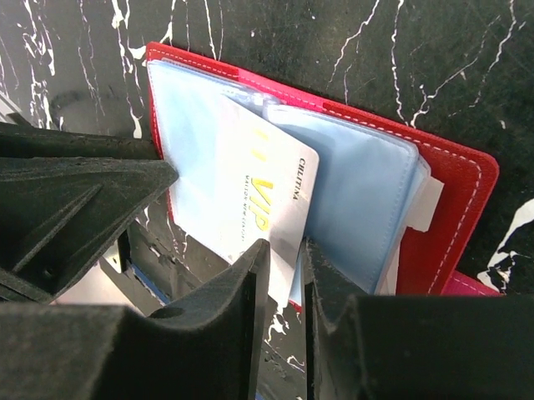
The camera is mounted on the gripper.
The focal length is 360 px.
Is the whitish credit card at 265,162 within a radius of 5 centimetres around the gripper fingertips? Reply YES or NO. YES
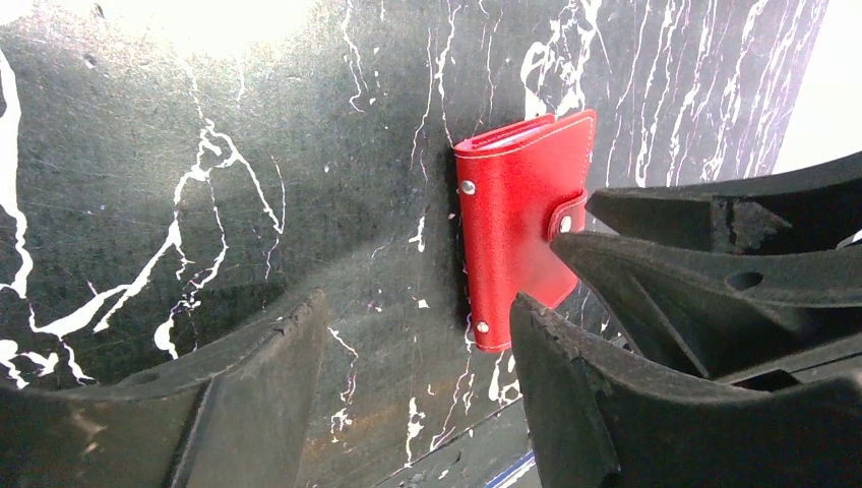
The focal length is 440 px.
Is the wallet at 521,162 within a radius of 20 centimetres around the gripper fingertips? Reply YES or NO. YES
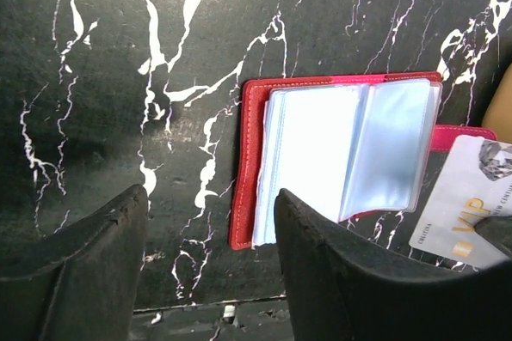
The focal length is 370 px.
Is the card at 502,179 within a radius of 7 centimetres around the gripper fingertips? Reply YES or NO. NO
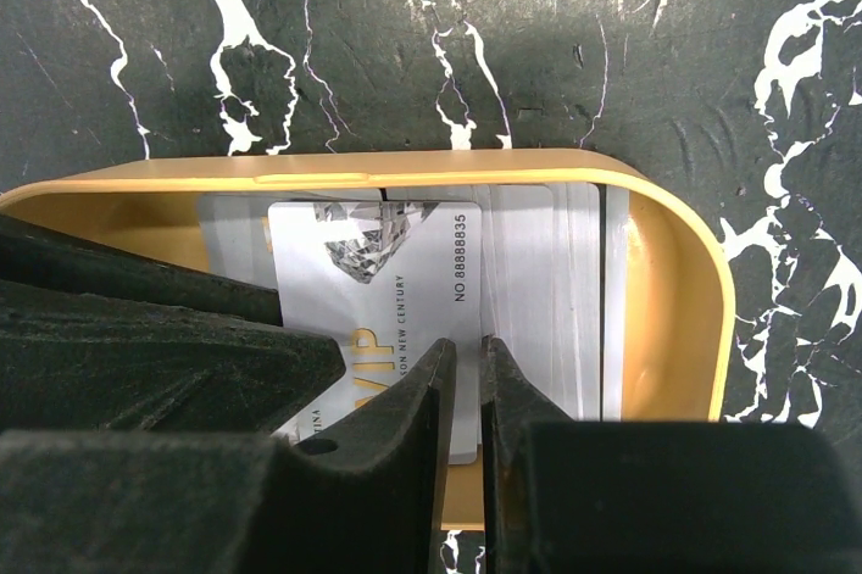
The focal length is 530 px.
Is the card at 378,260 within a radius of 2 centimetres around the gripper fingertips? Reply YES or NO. NO
